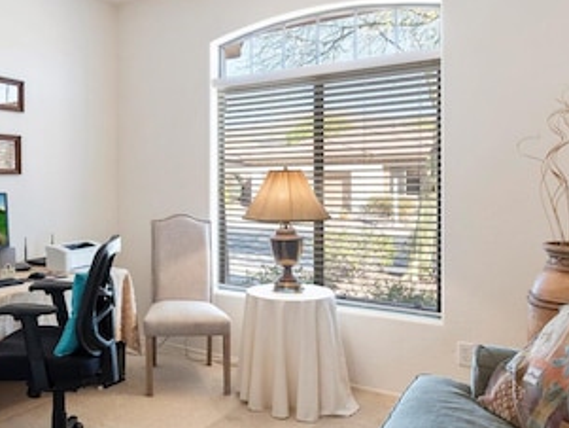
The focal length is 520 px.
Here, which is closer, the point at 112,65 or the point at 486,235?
the point at 486,235

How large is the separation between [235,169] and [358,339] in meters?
1.43

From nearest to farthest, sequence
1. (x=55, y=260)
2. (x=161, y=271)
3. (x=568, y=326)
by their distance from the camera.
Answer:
1. (x=568, y=326)
2. (x=55, y=260)
3. (x=161, y=271)

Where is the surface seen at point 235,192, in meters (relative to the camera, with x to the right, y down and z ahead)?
(-0.40, -0.17, 3.89)

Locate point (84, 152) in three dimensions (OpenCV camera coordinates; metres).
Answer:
(-1.55, -0.48, 3.76)

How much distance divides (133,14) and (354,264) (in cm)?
255

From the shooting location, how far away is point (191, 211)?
383 centimetres

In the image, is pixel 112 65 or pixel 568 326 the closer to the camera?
pixel 568 326

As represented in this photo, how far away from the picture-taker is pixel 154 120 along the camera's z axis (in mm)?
3938

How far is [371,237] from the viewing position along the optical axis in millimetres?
3520

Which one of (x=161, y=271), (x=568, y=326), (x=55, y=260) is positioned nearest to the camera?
(x=568, y=326)

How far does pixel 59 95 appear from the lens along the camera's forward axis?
353 centimetres

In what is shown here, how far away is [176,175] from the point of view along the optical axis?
3.88m

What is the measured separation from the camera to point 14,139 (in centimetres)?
315

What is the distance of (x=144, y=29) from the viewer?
3.95 meters

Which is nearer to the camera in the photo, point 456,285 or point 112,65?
point 456,285

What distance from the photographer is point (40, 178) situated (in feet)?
11.1

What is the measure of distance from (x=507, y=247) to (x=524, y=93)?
80cm

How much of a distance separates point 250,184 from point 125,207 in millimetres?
1061

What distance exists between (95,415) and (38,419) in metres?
0.30

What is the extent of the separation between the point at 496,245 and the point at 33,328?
2409mm

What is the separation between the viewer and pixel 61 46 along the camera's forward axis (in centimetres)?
352

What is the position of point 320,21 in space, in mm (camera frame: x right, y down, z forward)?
(200, -1284, 3585)
